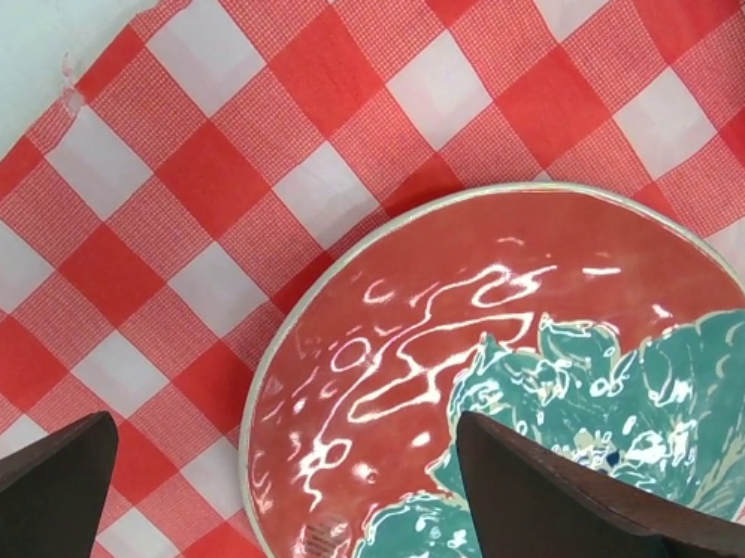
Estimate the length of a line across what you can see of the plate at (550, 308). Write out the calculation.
Real size: about 21.1 cm
Opposite edges: (267, 554), (726, 266)
Apparent size = sqrt((726 - 267)^2 + (554 - 266)^2) = 542 px
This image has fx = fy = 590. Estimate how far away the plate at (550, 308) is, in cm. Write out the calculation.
Depth = focal length * real size / apparent size = 590 * 21.1 / 542 = 23.0 cm
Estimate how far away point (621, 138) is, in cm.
21.9
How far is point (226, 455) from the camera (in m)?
0.259
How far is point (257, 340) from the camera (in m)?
0.242
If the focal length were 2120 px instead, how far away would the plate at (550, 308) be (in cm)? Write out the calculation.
Depth = focal length * real size / apparent size = 2120 * 21.1 / 542 = 82.5 cm
